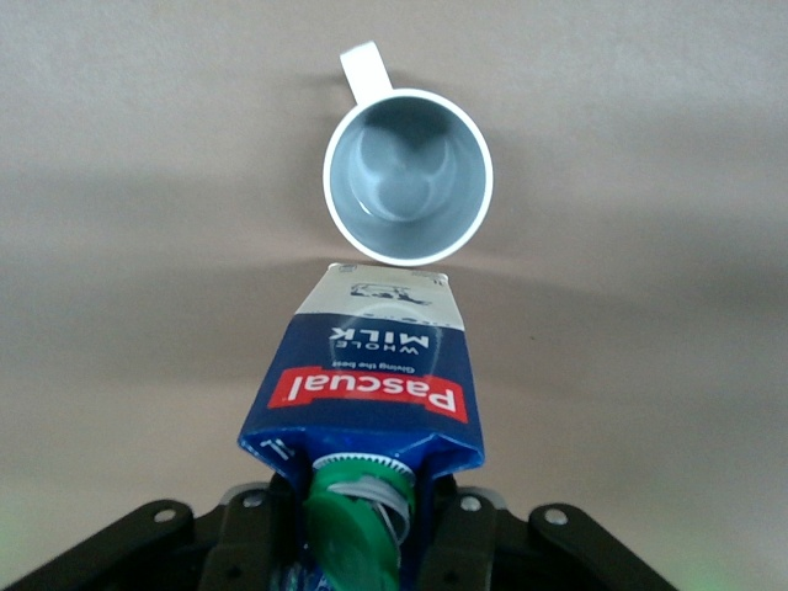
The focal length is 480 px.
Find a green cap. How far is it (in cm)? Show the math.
Pixel: (360, 495)
Endpoints: (305, 523), (408, 523)
Span in pixels = 408 - 305 = 103 px
True span ≈ 2.6 cm
Depth = focal length · true span / span in pixels = 480 · 2.6 / 103 = 12.1 cm
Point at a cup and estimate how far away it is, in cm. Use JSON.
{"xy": [409, 165], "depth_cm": 31.3}
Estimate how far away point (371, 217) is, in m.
0.314
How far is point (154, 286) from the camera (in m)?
0.343
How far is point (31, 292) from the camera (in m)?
0.344
